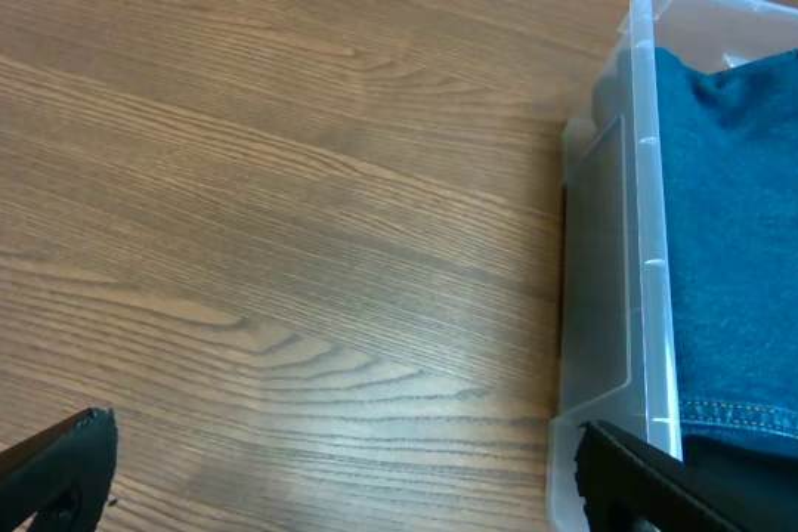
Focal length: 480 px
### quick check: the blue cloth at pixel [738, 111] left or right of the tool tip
Right!

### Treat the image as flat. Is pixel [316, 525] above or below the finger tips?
Pixel [316, 525] appears below the finger tips in the image.

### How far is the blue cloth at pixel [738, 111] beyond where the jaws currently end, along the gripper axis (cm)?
Something like 28.0 centimetres.

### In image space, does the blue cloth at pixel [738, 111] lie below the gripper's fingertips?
No.

